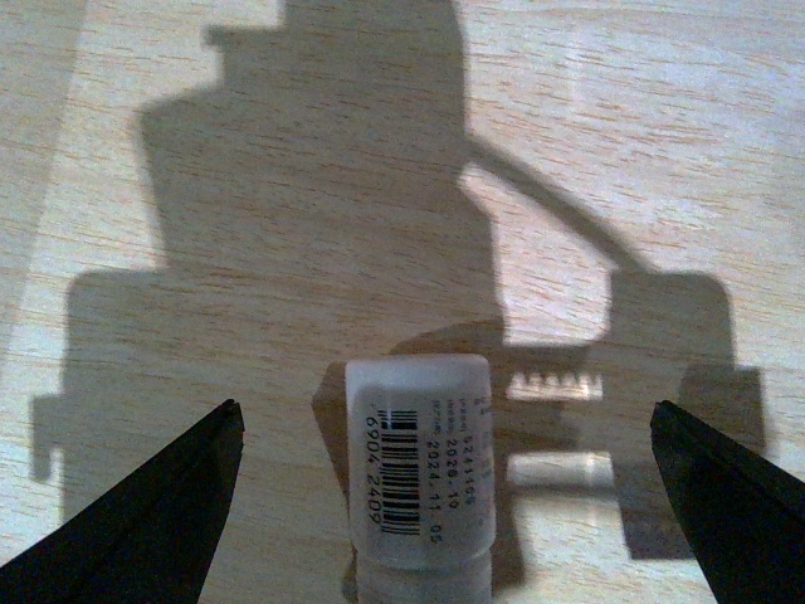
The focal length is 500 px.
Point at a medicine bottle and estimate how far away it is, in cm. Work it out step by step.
Location: (418, 472)
Opposite edges: (349, 482), (494, 478)
Size in pixels = √((494 − 349)² + (482 − 478)²) = 145 px
Physical size ≈ 2.8 cm
Distance = focal length × physical size ÷ size in pixels = 500 × 2.8 ÷ 145 = 9.7 cm
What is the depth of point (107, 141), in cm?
12.7
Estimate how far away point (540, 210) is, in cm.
12.3
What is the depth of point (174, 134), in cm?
12.6
